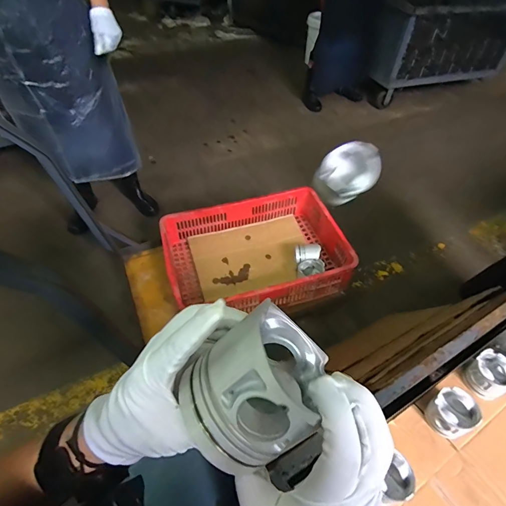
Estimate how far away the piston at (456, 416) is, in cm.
80.2
